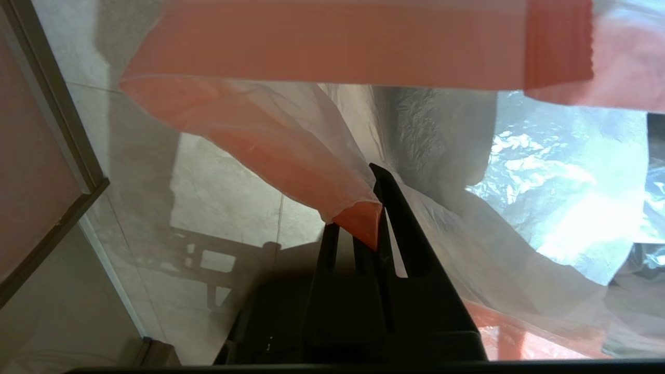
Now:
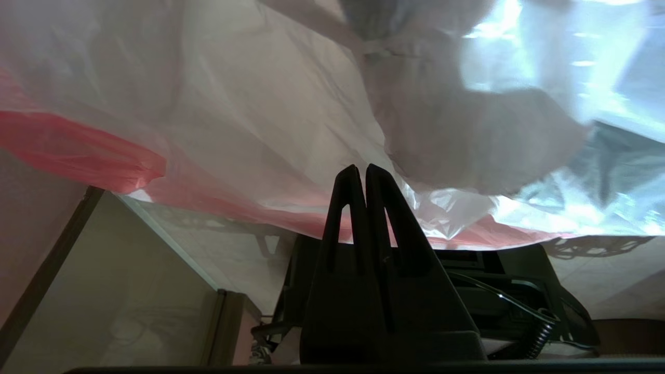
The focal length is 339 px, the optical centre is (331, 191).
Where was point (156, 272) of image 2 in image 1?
[88, 309]
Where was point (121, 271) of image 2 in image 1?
[54, 302]
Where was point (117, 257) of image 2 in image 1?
[55, 287]
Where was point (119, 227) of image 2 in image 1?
[67, 255]
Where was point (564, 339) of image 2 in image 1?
out of view
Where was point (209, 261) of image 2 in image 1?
[146, 305]
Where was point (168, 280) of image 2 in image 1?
[98, 319]
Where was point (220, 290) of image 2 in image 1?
[146, 338]
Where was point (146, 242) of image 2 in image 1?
[88, 274]
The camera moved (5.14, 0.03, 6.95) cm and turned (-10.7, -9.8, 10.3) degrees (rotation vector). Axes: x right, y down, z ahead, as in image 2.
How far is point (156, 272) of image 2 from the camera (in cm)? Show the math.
Same point in image 1: (88, 309)
Lens distortion: small
Corrected for the turn = (88, 309) rotated by (10.7, 9.8, -10.3) degrees = (192, 265)
Parallax in x = 192 - 156 = 36 px
Pixels from centre = 192 - 331 = -139 px
Depth = (focal length * move right - pixels from centre * move ahead) / parallax = (339 * 5.14 - (-139) * 6.95) / 36 = (1742.46 - (-966.05)) / 36 = 2708.51 / 36 = 75.2 cm
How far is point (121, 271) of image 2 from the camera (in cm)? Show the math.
Same point in image 1: (54, 302)
Lens distortion: small
Corrected for the turn = (54, 302) rotated by (10.7, 9.8, -10.3) degrees = (164, 263)
Parallax in x = 164 - 121 = 43 px
Pixels from centre = 164 - 331 = -167 px
Depth = (focal length * move right - pixels from centre * move ahead) / parallax = (339 * 5.14 - (-167) * 6.95) / 43 = (1742.46 - (-1160.65)) / 43 = 2903.11 / 43 = 67.5 cm
